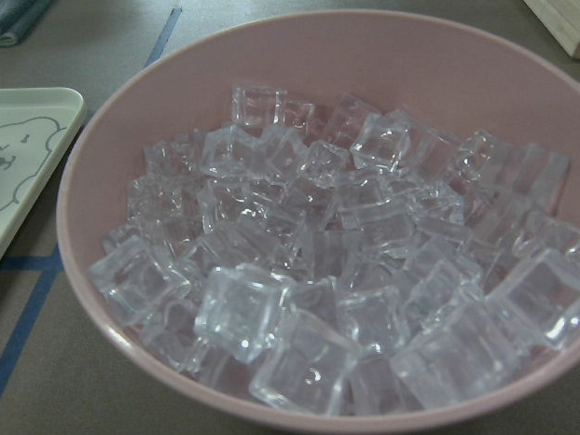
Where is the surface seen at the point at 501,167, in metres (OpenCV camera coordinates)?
(0.095, -0.022, 0.194)

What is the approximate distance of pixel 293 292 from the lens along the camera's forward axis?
0.129 metres

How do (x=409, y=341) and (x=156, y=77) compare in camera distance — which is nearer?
(x=409, y=341)

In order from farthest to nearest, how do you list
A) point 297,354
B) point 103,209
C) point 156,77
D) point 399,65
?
point 399,65 → point 156,77 → point 103,209 → point 297,354

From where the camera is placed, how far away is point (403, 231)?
0.184m

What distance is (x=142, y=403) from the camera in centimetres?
19.9

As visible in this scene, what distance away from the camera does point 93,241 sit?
0.155m

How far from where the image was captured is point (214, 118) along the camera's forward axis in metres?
0.223

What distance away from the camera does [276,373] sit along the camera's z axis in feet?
0.383

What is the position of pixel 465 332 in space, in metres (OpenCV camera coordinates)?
(0.051, 0.034, 0.126)

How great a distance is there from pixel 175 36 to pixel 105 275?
0.343 m

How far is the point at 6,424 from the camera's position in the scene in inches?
7.75

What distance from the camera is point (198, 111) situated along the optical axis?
218 millimetres

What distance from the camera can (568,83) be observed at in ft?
0.576

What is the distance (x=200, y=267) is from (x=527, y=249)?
0.118 m

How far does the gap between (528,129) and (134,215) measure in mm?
177

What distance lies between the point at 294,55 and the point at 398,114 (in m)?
0.062

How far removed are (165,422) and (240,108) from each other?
154 millimetres

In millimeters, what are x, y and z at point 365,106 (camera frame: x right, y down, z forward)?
(40, -59, 233)

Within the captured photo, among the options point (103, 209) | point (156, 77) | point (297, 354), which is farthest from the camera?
point (156, 77)

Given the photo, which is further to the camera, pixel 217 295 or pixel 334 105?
pixel 334 105

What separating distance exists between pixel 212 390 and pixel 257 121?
151 millimetres
